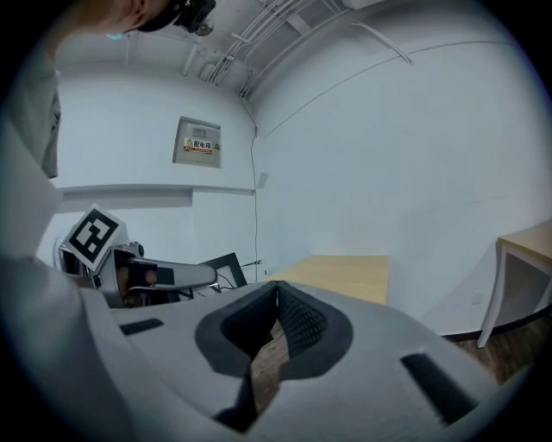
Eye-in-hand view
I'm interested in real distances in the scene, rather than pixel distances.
The direct distance between point 295,250 and point 305,263 works out to 0.331 metres.
The scene depth at the table near 344,274 is 0.595 metres.
Between point 286,242 and the table near 344,274, the distance is 0.733 metres.
The distance from the camera to point 241,167 is 1.332 metres.
The camera's distance to point 305,263 comes out to 0.882 metres.
Point 286,242 is farther from the camera than point 177,285 by 1.169 metres.
Depth-wise, of point 295,250 and point 261,223, the nearer is point 295,250.
Looking through the camera, point 216,183 is about 1.141 metres away.
